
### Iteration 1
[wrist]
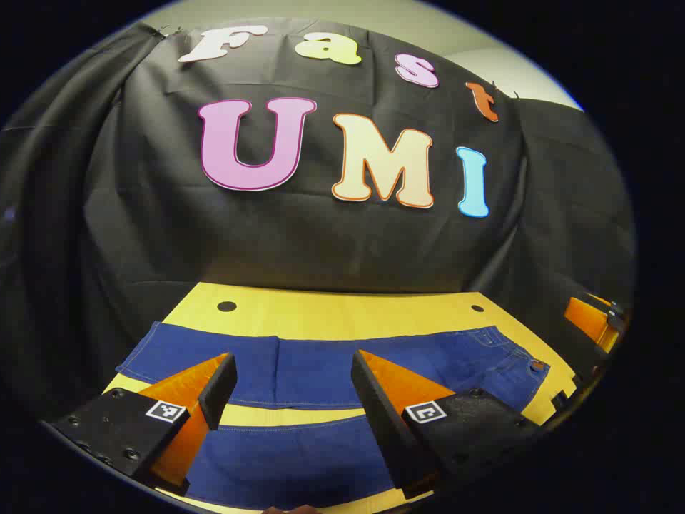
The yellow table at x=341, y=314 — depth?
approx. 58.4 cm

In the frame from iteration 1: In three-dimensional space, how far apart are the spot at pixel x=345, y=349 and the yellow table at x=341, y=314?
approx. 14.5 cm


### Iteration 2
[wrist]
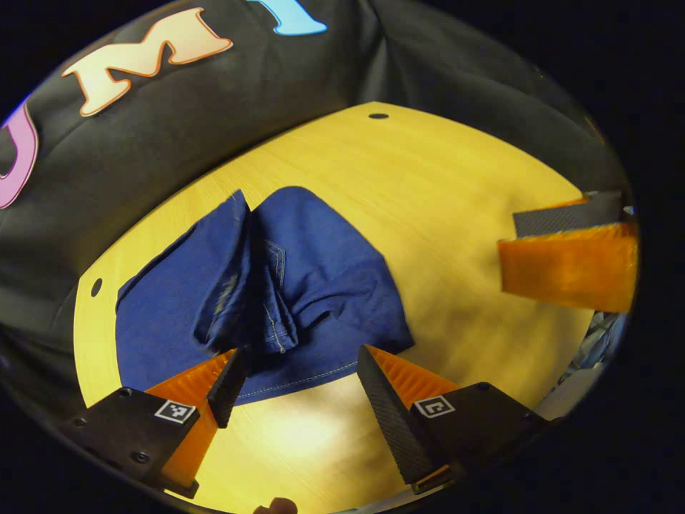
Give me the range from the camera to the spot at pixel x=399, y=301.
approx. 19.5 cm

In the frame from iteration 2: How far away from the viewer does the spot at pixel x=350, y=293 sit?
approx. 20.1 cm

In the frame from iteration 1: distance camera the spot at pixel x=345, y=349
approx. 44.8 cm

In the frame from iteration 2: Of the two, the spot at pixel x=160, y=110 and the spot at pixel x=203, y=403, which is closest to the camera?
the spot at pixel x=203, y=403

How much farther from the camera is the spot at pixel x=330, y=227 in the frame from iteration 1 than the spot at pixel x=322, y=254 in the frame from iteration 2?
37.9 cm

